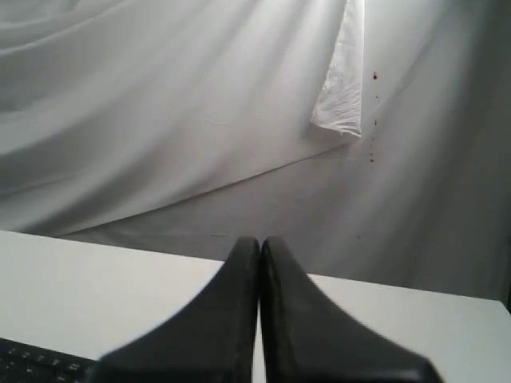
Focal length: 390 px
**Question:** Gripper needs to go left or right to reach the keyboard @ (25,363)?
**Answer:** left

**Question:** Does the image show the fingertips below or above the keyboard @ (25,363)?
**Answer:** above

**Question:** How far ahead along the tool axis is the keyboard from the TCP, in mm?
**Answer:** approximately 223 mm

